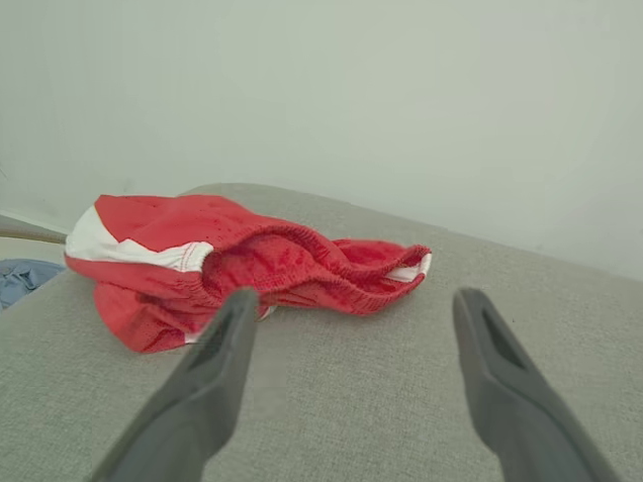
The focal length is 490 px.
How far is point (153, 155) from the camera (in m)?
0.750
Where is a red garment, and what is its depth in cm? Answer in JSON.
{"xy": [169, 252], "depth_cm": 30.1}
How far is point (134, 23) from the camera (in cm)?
66.1
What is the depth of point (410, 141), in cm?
63.8
